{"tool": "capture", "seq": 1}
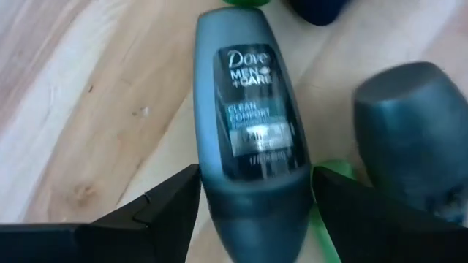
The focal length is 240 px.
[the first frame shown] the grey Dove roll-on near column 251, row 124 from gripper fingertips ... 0.032 meters
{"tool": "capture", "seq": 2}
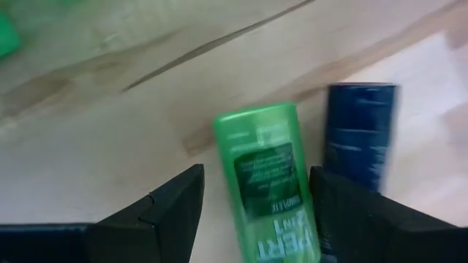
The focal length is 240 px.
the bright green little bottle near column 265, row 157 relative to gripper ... right 0.002 meters, up 0.012 meters, back 0.006 meters
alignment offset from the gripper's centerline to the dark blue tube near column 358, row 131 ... right 0.040 meters, up 0.023 meters
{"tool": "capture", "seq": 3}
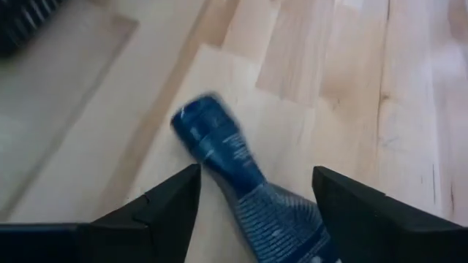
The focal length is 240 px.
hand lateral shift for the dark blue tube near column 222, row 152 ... left 0.016 meters
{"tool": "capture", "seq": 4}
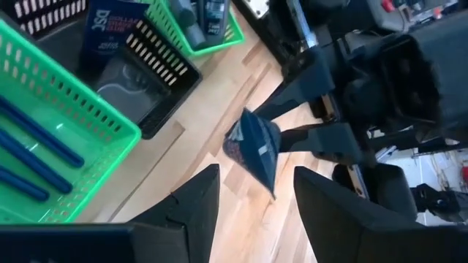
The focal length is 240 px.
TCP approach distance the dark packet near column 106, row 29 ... 0.129 meters
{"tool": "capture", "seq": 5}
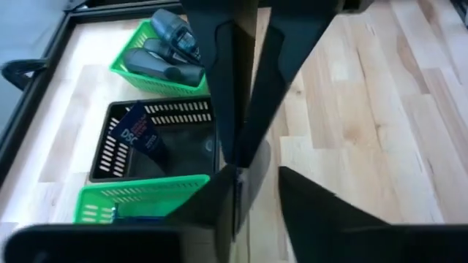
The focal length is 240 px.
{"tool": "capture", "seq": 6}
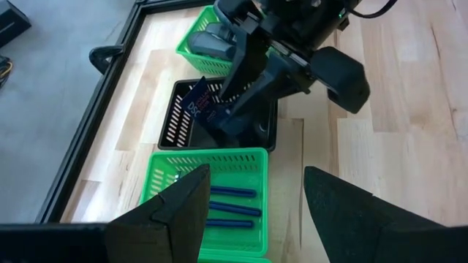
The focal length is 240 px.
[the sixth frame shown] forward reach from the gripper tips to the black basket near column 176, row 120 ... 0.237 meters
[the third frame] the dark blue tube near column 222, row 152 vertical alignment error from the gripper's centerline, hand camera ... up 0.009 meters
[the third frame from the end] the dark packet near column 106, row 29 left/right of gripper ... left
